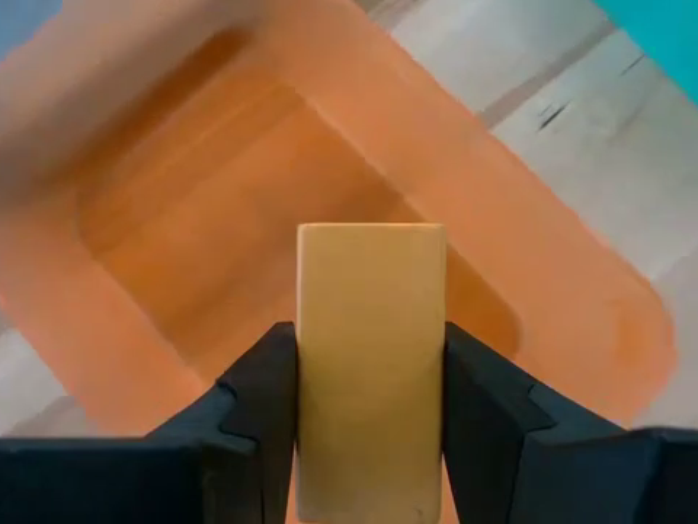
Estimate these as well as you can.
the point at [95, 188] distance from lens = 18.7 centimetres
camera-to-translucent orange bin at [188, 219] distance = 18.7 centimetres
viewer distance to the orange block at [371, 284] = 9.2 centimetres
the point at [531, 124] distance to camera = 19.8 centimetres
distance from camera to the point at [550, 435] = 6.1 centimetres
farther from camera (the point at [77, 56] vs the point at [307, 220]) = The point at [307, 220]
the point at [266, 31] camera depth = 18.0 centimetres
